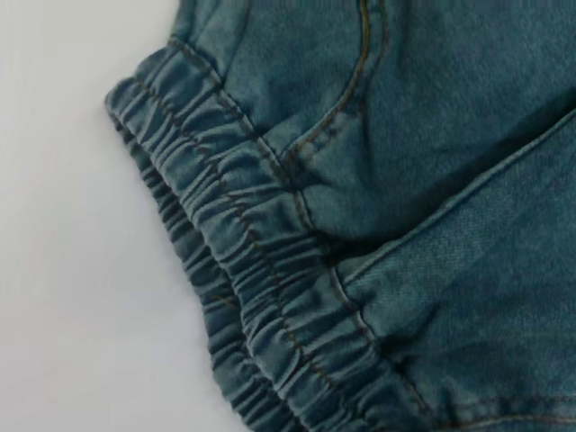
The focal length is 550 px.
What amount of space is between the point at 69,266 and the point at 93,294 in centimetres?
1.7

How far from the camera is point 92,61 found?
256mm

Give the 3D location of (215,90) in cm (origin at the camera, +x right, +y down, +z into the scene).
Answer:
(-2.9, -5.6, 24.1)

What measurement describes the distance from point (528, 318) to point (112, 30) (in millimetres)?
219

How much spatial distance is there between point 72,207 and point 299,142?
10.8 cm

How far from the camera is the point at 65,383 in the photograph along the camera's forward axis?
0.815ft

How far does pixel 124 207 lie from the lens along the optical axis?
0.250m

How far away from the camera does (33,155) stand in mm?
258

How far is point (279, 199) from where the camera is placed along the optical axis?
0.232 m

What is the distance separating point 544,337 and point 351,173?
0.327 feet

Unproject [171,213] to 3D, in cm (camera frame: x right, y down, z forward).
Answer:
(-5.0, -0.2, 24.6)

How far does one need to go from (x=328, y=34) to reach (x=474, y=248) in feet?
0.361

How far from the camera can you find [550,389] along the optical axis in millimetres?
216

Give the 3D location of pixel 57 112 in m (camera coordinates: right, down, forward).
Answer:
(-0.105, -0.050, 0.258)

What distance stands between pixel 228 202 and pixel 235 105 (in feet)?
0.145

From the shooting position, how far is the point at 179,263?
0.244m

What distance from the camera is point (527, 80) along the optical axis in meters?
0.222

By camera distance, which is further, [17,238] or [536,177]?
[17,238]

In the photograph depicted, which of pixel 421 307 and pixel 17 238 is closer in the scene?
pixel 421 307

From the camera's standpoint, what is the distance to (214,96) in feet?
0.791
